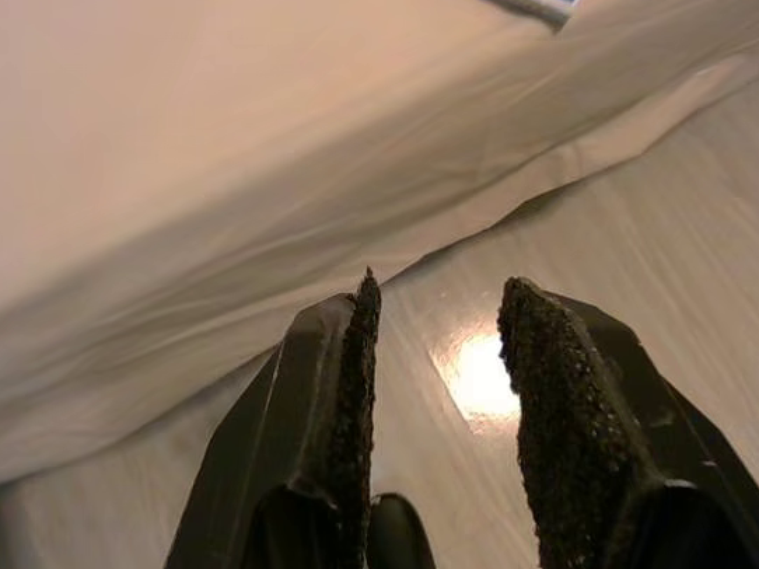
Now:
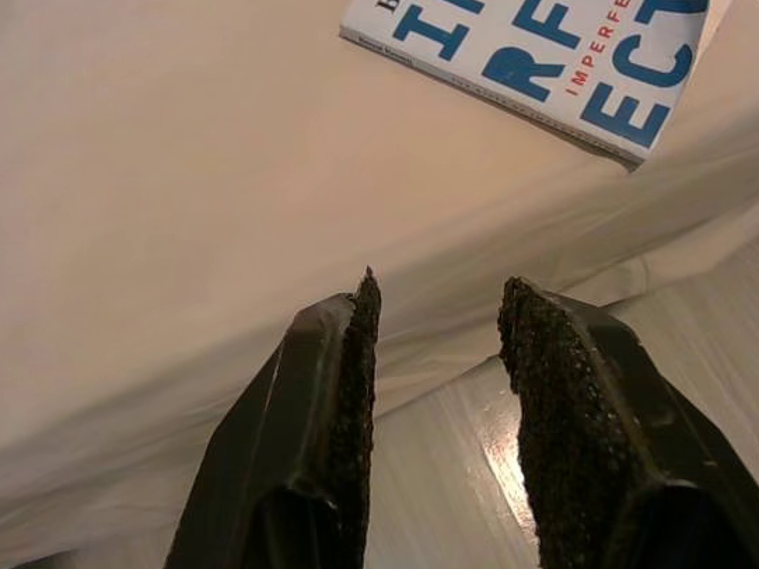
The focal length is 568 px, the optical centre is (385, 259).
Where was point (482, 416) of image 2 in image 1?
[425, 319]
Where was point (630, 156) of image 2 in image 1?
[554, 14]
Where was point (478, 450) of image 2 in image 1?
[422, 352]
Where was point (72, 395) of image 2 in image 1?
out of view
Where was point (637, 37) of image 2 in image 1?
out of view
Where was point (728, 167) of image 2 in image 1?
[657, 30]
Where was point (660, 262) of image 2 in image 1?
[591, 146]
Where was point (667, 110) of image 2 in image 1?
out of view
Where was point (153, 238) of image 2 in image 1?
[29, 134]
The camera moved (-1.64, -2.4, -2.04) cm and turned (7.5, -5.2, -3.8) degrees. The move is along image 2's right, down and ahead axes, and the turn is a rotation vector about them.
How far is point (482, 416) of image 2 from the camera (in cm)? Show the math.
In image 1: (425, 319)
Lens distortion: small
Corrected for the turn = (425, 319) rotated by (-7.5, 5.2, 3.8) degrees = (472, 401)
Shift in y = 401 − 416 = -15 px
Pixels from centre = 401 − 259 = 142 px
Depth = (focal length × move down − pixels from centre × move ahead) ÷ shift = (568 × (-2.4) − 142 × (-2.04)) ÷ (-15) = (-1363.2 − (-289.68)) ÷ (-15) = -1073.52 ÷ (-15) = 71.6 cm
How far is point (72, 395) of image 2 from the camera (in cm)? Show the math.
In image 1: out of view, so can't triangulate
Depth by eye ≈ 30.8 cm
